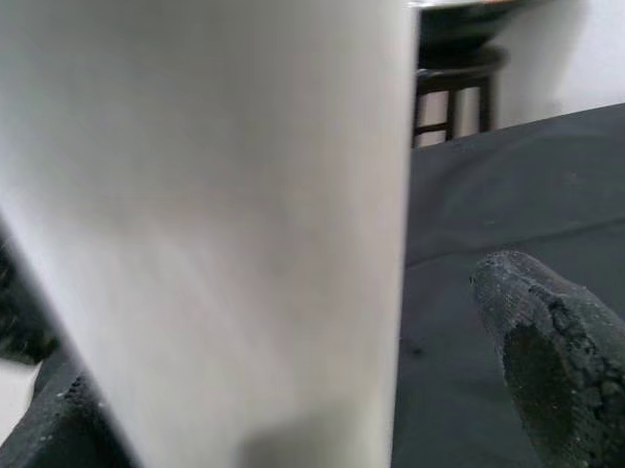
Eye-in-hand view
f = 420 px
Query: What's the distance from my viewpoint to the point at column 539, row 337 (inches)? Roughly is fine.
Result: 3 in
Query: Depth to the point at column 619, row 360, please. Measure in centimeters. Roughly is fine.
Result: 6 cm
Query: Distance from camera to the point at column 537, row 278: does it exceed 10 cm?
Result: No
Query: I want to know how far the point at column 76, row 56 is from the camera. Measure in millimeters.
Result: 63 mm
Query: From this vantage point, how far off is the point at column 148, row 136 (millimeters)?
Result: 63 mm
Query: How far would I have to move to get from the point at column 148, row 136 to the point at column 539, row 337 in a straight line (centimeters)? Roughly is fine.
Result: 7 cm
